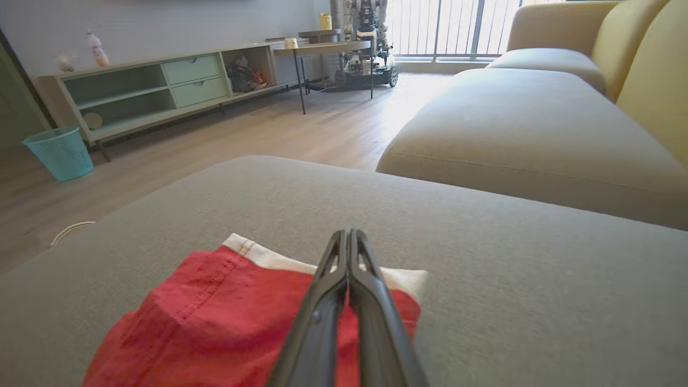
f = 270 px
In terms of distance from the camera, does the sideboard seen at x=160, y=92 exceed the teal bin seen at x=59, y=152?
yes
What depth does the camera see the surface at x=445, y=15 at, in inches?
128.4 in.
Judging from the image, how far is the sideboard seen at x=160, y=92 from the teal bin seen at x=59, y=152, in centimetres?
It comes to 71.9 cm.
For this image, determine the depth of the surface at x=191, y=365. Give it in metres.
I'd estimate 0.137 m.
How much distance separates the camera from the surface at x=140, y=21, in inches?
Its depth is about 70.2 in.
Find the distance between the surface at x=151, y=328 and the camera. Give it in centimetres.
14.1 cm.
